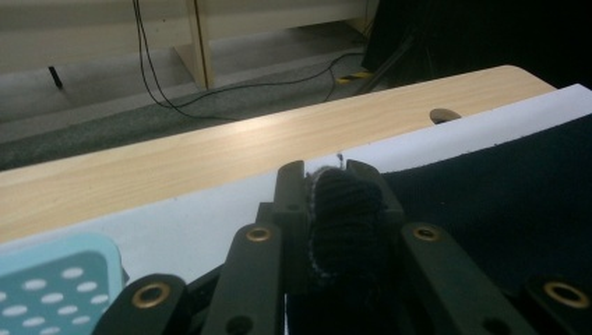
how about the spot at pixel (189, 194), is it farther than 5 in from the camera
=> yep
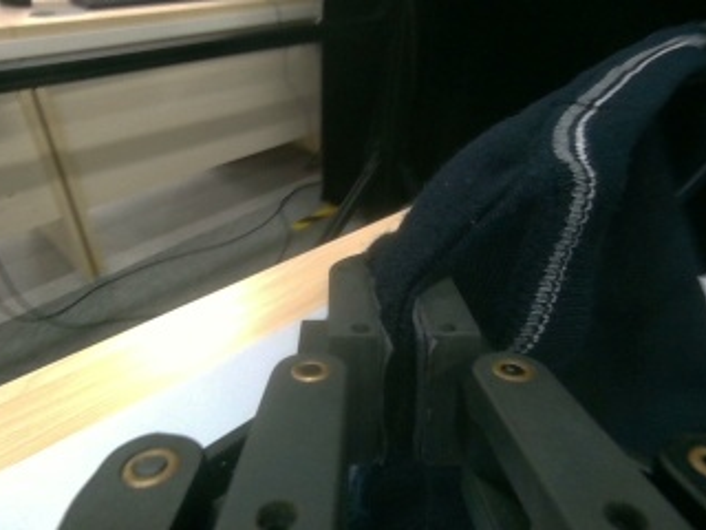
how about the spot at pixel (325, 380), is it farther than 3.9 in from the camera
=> nope
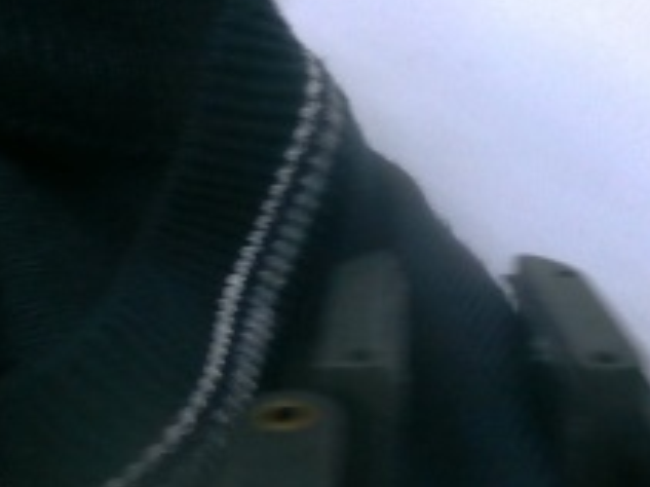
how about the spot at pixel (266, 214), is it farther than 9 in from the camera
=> nope
